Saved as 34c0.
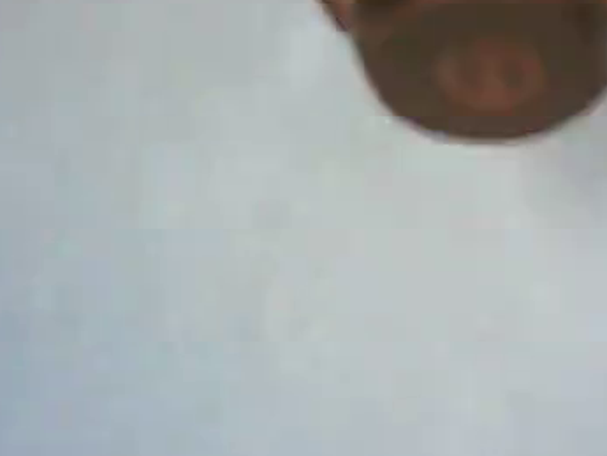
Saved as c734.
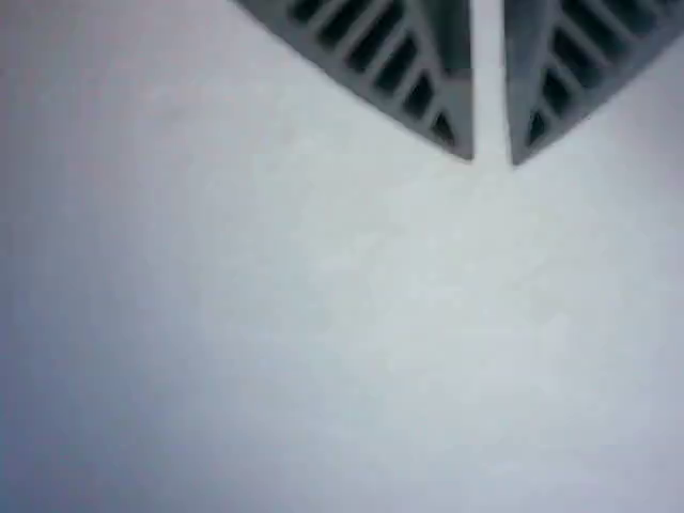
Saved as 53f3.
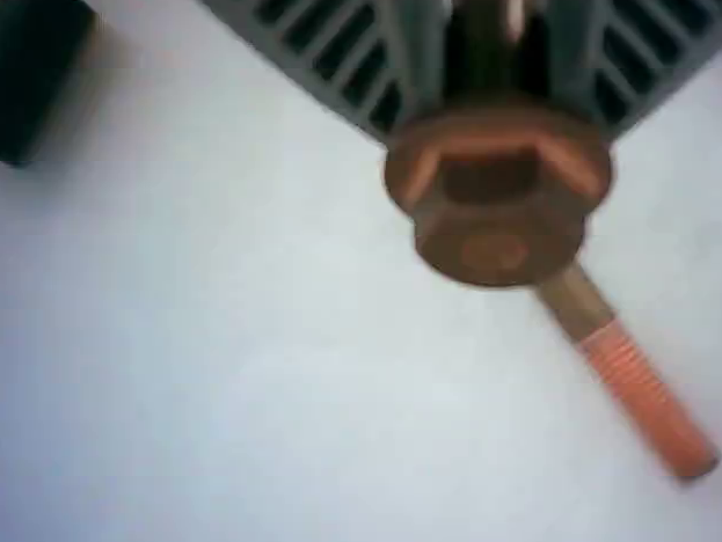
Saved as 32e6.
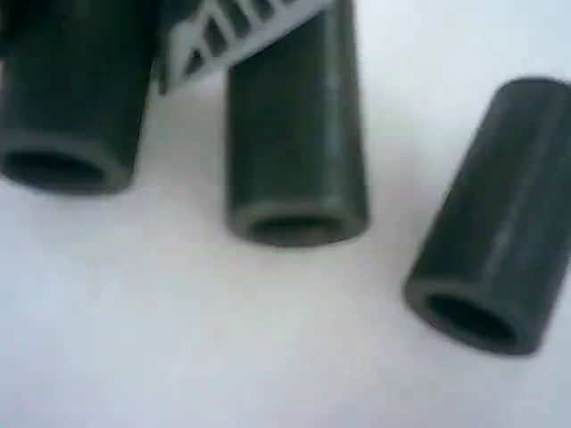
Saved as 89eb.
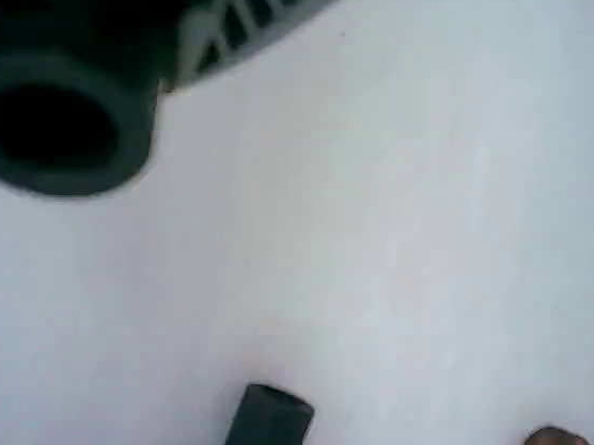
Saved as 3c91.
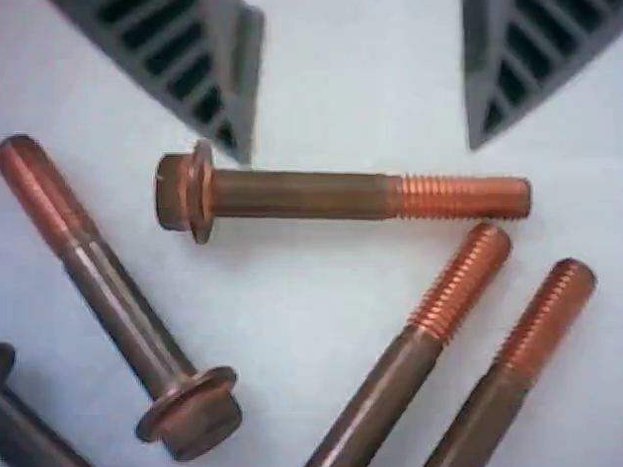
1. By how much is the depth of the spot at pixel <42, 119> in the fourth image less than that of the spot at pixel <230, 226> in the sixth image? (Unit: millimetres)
90 mm
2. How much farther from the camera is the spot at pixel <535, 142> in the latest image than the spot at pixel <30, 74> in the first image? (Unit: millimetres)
33 mm
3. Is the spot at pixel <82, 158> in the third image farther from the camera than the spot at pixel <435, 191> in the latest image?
Yep
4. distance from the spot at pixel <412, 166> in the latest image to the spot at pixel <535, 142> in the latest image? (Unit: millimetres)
52 mm
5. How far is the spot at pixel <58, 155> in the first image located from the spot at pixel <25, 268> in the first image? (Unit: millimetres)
30 mm
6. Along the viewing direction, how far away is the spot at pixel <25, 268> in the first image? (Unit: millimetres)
179 mm
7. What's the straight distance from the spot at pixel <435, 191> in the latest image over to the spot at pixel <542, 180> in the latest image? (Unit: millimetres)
55 mm
